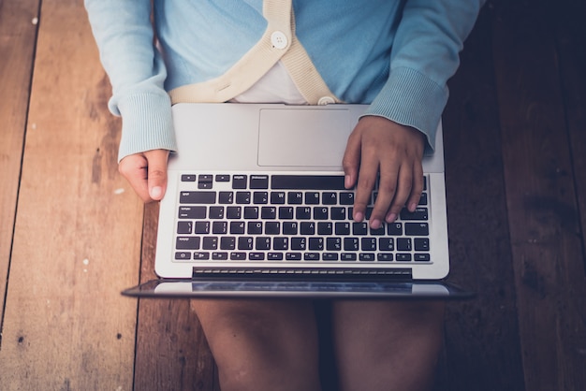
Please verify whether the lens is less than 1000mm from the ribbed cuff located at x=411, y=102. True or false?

True

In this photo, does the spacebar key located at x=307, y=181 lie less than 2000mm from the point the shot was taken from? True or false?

True

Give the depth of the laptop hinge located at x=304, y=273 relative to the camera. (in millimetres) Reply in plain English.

The distance between the camera and the laptop hinge located at x=304, y=273 comes out to 683mm.

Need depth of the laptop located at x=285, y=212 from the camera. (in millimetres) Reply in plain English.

The distance between the lens and the laptop located at x=285, y=212 is 701mm.

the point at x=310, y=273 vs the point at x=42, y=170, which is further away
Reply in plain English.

Of the point at x=310, y=273 and the point at x=42, y=170, the camera is farther from the point at x=42, y=170.

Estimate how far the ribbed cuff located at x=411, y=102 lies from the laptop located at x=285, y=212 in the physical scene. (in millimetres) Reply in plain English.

The distance from the laptop located at x=285, y=212 to the ribbed cuff located at x=411, y=102 is 182mm.

